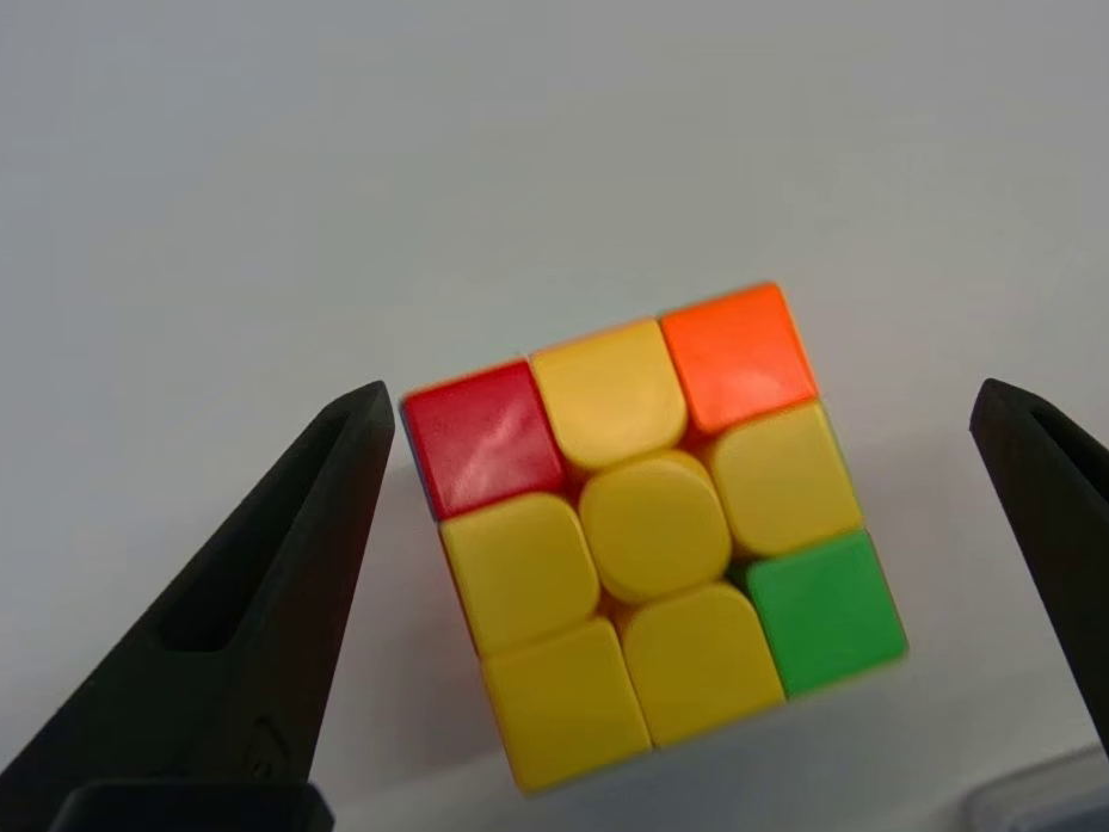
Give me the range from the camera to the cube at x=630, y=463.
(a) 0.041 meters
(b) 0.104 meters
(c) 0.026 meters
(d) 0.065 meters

b

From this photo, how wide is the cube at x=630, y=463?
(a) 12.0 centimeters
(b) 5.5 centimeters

b

